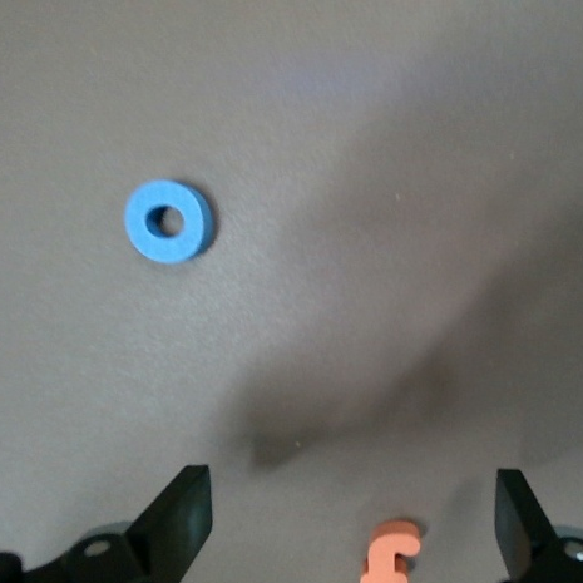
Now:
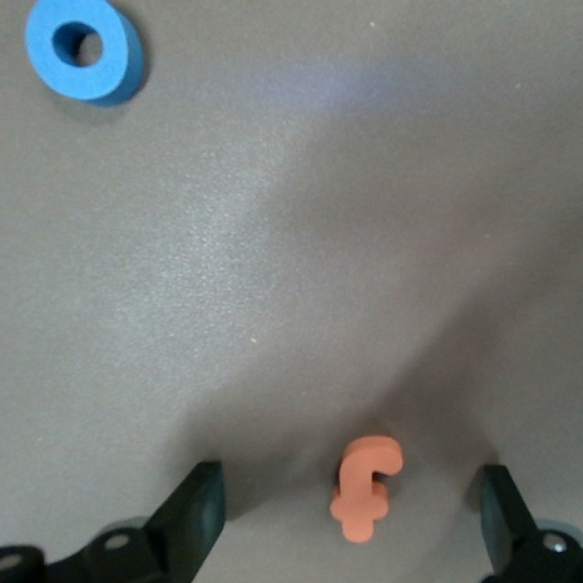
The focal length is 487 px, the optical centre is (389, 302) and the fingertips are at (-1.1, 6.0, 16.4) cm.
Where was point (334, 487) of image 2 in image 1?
[362, 565]
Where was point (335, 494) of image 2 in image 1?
[363, 571]
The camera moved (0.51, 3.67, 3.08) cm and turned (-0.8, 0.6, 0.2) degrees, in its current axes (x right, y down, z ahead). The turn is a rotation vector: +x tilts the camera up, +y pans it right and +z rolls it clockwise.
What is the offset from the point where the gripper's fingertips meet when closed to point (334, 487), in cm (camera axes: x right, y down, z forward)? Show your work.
In image 1: (362, 565)
Lens distortion: small
With the camera's turn undone = (362, 565) rotated by (0.8, -0.6, -0.2) degrees = (358, 557)
Disparity in y = 557 - 487 = 70 px
Pixels from centre = 557 - 302 = 255 px
Depth = (focal length × move down - pixels from centre × move ahead) / disparity = (487 × 3.67 - 255 × 3.08) / 70 = (1787.29 - 785.4) / 70 = 1001.89 / 70 = 14.3 cm
Right of the camera = (x - centre x) × depth / focal length = (334 - 389) × 14.3 / 487 = -1.6 cm
Down from the camera = (y - centre y) × depth / focal length = (487 - 302) × 14.3 / 487 = 5.4 cm
From the fingertips = (right, down, depth) - fingertips = (-1.6, 5.4, 14.3) - (-1.1, 6.0, 16.4) = (-0.5, -0.6, -2.1) cm
Is that point where the fingertips would close? yes
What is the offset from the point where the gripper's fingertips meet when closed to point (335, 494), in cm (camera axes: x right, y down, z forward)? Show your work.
In image 1: (363, 571)
Lens distortion: small
With the camera's turn undone = (363, 571) rotated by (0.8, -0.6, -0.2) degrees = (359, 562)
Disparity in y = 562 - 494 = 68 px
Pixels from centre = 562 - 302 = 260 px
Depth = (focal length × move down - pixels from centre × move ahead) / disparity = (487 × 3.67 - 260 × 3.08) / 68 = (1787.29 - 800.8) / 68 = 986.49 / 68 = 14.5 cm
Right of the camera = (x - centre x) × depth / focal length = (335 - 389) × 14.5 / 487 = -1.6 cm
Down from the camera = (y - centre y) × depth / focal length = (494 - 302) × 14.5 / 487 = 5.7 cm
From the fingertips = (right, down, depth) - fingertips = (-1.6, 5.7, 14.5) - (-1.1, 6.0, 16.4) = (-0.5, -0.3, -1.9) cm
Is that point where the fingertips would close? yes
